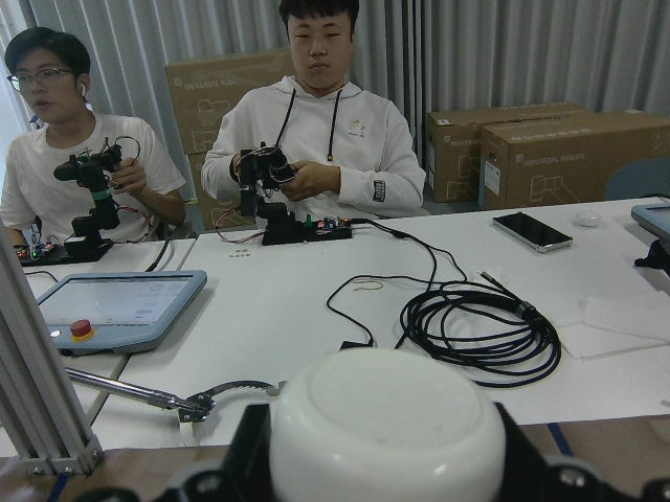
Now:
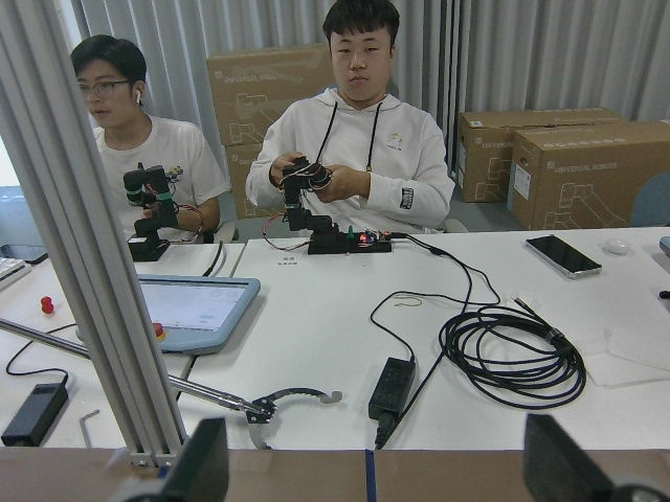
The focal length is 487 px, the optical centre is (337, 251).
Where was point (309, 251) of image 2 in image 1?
[264, 242]
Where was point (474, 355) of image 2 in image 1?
[438, 334]
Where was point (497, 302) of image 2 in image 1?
[464, 280]
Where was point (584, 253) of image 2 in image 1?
[554, 227]
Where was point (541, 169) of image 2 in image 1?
[510, 163]
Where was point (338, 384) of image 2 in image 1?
[288, 374]
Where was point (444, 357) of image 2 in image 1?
[406, 338]
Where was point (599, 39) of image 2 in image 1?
[560, 34]
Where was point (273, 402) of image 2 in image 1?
[212, 397]
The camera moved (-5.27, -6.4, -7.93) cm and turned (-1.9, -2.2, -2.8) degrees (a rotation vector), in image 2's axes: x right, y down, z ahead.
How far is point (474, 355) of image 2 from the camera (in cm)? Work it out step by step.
In image 1: (438, 334)
Lens distortion: small
Corrected for the turn = (438, 334) rotated by (1.9, 2.2, 2.8) degrees = (453, 323)
Parallax in y = 323 - 355 = -32 px
Pixels from centre = 323 - 251 = 72 px
Depth = (focal length * move down - pixels from centre * move ahead) / parallax = (487 * (-6.4) - 72 * (-7.93)) / (-32) = (-3116.8 - (-570.96)) / (-32) = -2545.84 / (-32) = 79.6 cm
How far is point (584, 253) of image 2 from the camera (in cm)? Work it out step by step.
In image 1: (554, 227)
Lens distortion: small
Corrected for the turn = (554, 227) rotated by (1.9, 2.2, 2.8) degrees = (579, 222)
Parallax in y = 222 - 253 = -31 px
Pixels from centre = 222 - 251 = -29 px
Depth = (focal length * move down - pixels from centre * move ahead) / parallax = (487 * (-6.4) - (-29) * (-7.93)) / (-31) = (-3116.8 - 229.97) / (-31) = -3346.77 / (-31) = 108.0 cm
